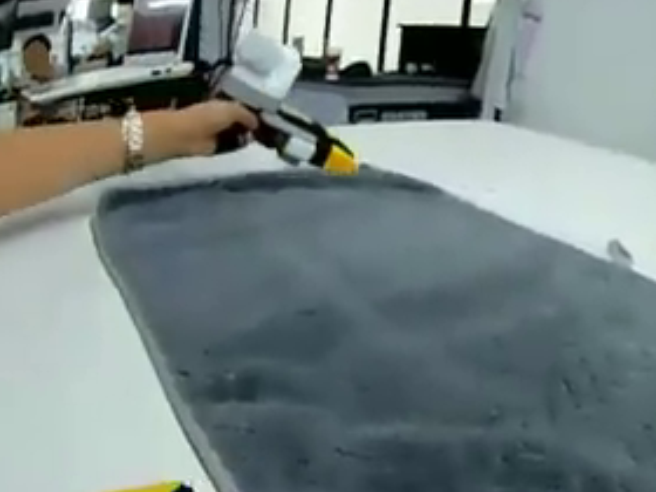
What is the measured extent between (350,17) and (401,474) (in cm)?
548.5

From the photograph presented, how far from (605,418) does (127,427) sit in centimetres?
21.3

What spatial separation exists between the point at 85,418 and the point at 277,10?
266.23 inches

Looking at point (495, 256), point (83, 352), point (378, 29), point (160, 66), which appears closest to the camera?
point (83, 352)

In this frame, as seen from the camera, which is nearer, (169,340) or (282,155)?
(169,340)

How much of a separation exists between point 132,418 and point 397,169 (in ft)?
1.651

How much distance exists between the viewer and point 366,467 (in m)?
0.171

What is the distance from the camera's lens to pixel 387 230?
1.315 feet

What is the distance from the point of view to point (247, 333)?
0.262 m

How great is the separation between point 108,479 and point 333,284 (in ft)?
0.602

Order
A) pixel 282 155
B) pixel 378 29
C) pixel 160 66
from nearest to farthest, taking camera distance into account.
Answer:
pixel 282 155, pixel 160 66, pixel 378 29

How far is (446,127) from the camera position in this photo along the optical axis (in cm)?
105.3

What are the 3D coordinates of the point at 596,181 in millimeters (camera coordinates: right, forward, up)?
(382, 637, 99)

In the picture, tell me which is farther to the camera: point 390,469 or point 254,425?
point 254,425

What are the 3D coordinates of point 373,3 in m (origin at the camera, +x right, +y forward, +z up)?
(0.344, 4.666, 2.490)

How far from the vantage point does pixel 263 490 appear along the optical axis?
164 mm

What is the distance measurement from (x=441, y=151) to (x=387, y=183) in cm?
29.0

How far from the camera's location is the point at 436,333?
0.841ft

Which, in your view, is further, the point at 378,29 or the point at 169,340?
the point at 378,29

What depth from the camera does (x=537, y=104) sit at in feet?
8.795

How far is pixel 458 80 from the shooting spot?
2.833m

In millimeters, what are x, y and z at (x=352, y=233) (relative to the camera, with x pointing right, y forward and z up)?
(20, 396, 10)

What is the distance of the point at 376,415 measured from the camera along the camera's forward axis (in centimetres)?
19.8
